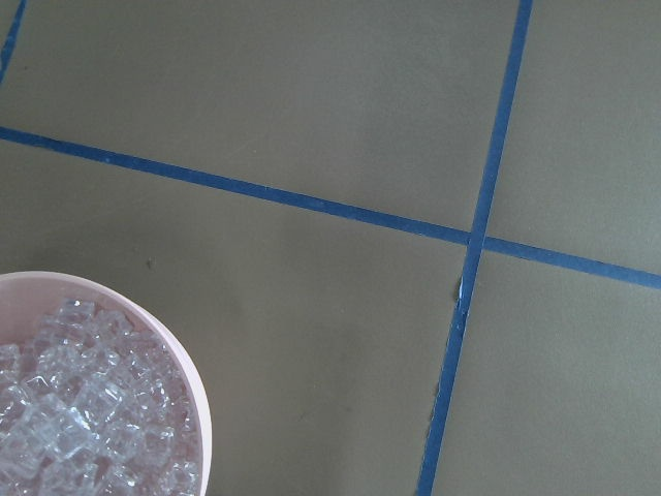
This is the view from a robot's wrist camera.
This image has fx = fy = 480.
The distance from the camera to point column 504, row 199 is thirty-five centimetres.
The distance from the camera to point column 543, row 371 is thirty-four centimetres.
The distance from the camera to point column 547, row 132 is thirty-six centimetres.
